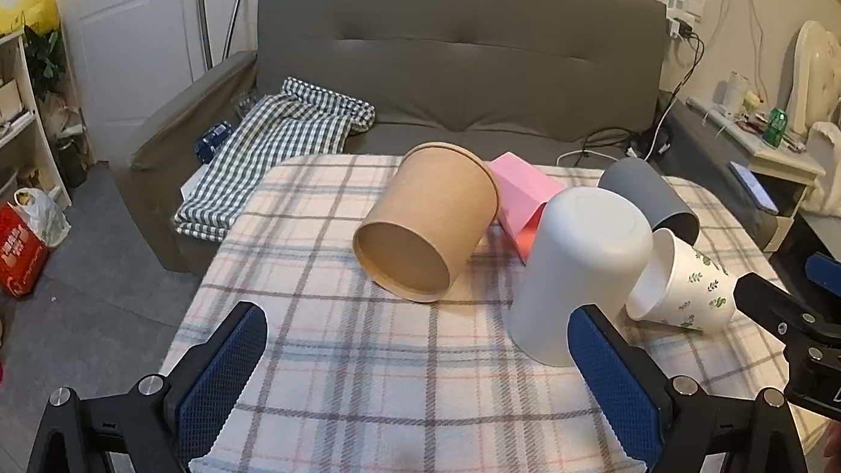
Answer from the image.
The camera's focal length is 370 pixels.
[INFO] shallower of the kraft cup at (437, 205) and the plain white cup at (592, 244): The plain white cup.
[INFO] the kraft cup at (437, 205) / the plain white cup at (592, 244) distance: 9.9 cm.
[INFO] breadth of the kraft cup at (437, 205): 7.0 cm.
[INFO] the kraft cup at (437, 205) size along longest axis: 11.6 cm.
